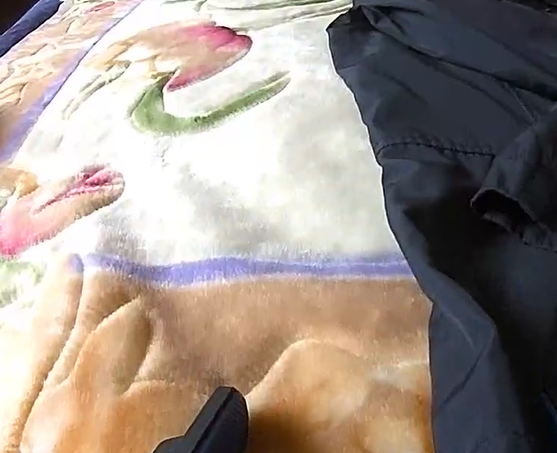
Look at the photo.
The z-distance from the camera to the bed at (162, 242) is 186 millimeters.
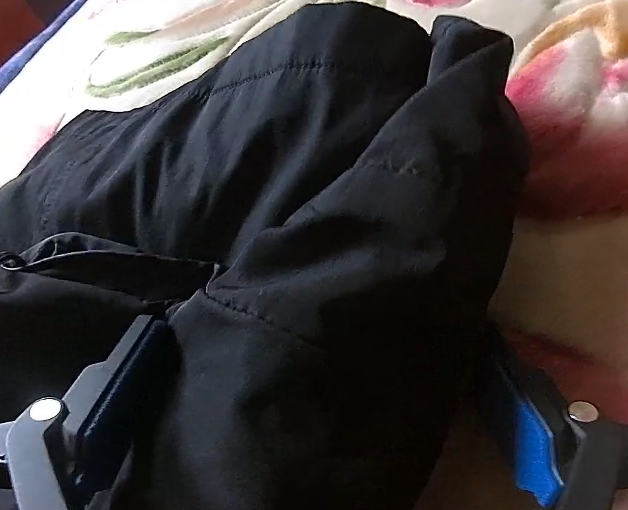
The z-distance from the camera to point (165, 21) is 272 millimeters.
